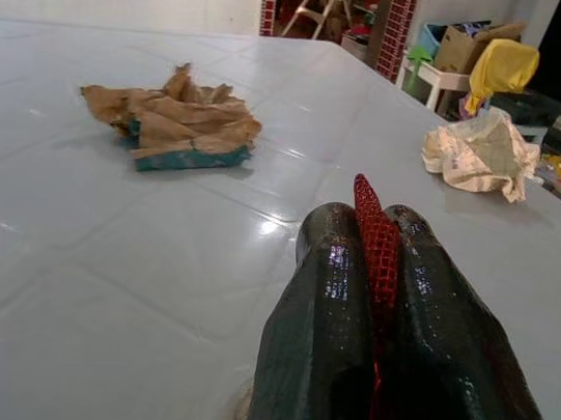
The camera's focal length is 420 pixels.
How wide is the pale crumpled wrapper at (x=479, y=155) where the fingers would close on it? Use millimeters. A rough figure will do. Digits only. 117
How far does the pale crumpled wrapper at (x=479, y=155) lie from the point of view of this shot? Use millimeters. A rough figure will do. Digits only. 441
